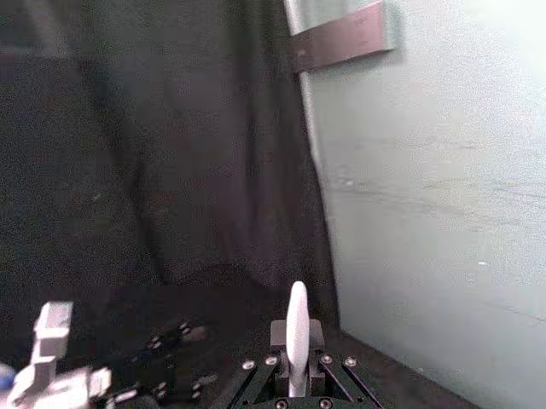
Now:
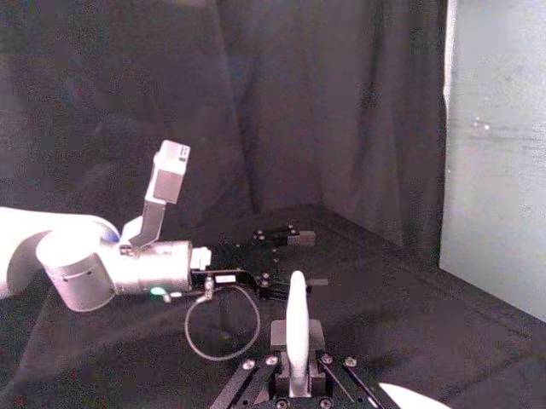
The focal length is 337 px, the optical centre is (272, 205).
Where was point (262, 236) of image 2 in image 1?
[157, 343]
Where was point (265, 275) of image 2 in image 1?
[161, 385]
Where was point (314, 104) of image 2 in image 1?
[204, 177]
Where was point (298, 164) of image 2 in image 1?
[198, 231]
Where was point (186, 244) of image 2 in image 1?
[85, 371]
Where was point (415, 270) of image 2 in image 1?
hidden
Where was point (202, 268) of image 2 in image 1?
[102, 393]
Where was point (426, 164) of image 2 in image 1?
[310, 215]
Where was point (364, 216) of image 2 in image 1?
[268, 266]
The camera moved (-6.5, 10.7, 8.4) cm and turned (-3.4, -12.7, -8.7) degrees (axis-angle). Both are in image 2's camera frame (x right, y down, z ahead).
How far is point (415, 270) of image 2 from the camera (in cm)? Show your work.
Match in image 1: hidden, so can't triangulate
Estimated depth ≈ 53.5 cm
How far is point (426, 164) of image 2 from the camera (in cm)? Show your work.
Match in image 1: (310, 215)
Lens distortion: small
With the camera's turn undone = (310, 215) rotated by (3.4, 12.7, 8.7) degrees = (388, 207)
Shift in y = 207 − 164 = 43 px
Pixels from centre = 207 − 205 = 2 px
Depth = (focal length × move down − pixels from centre × move ahead) ÷ shift = (337 × 10.7 − 2 × 8.4) ÷ 43 = (3605.9 − 16.8) ÷ 43 = 3589.1 ÷ 43 = 83.5 cm
